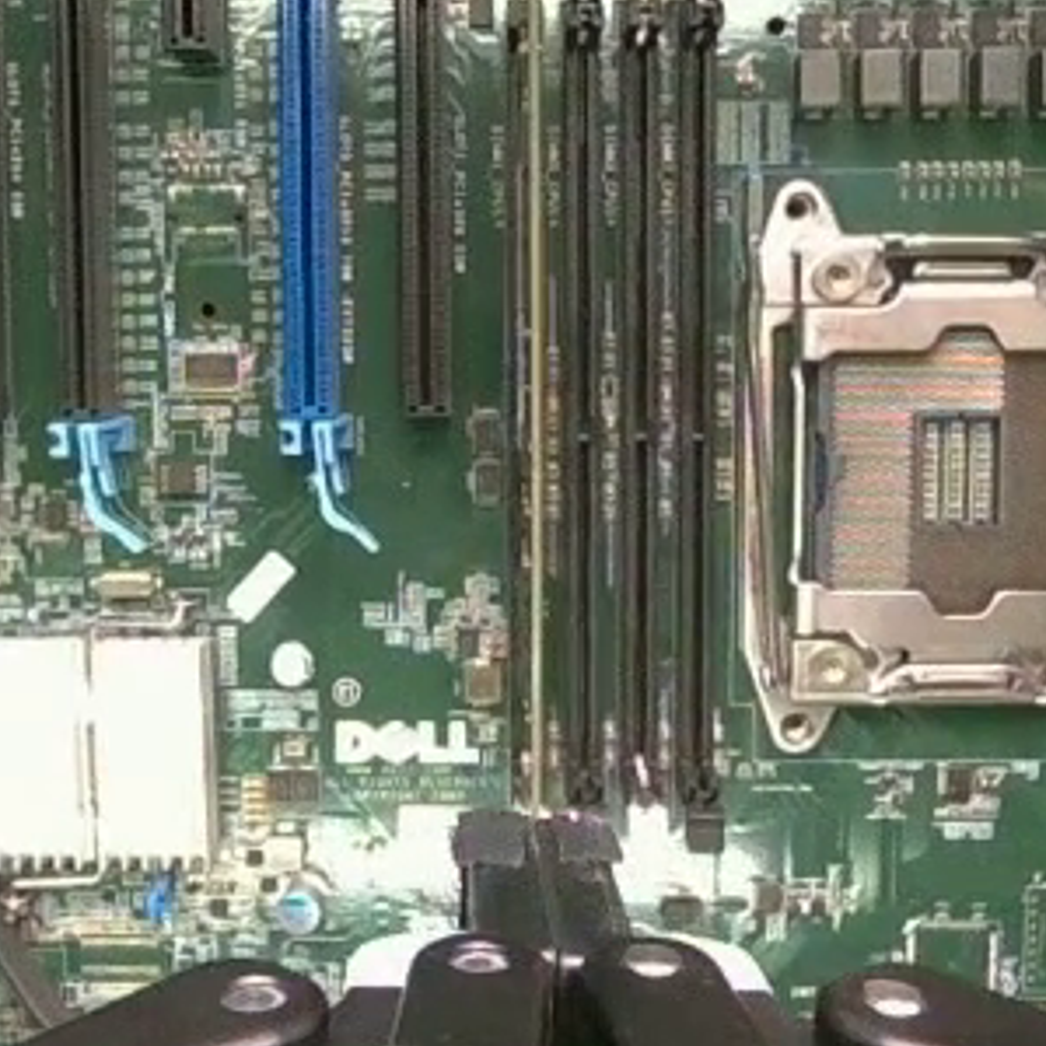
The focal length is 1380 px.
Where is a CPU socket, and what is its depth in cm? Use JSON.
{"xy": [953, 439], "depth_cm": 24.8}
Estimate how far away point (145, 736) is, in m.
0.252
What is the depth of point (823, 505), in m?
0.250
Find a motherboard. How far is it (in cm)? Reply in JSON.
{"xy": [571, 134], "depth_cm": 24.7}
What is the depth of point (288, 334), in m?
0.246
